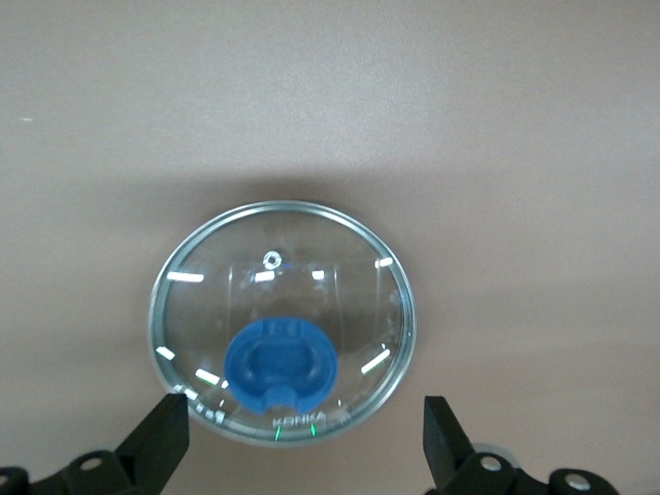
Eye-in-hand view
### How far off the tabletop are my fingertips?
10.3 cm.

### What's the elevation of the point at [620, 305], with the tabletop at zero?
0.0 cm.

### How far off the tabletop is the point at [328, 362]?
5.0 cm.

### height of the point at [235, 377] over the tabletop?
5.0 cm.

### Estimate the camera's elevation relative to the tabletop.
24.9 cm.

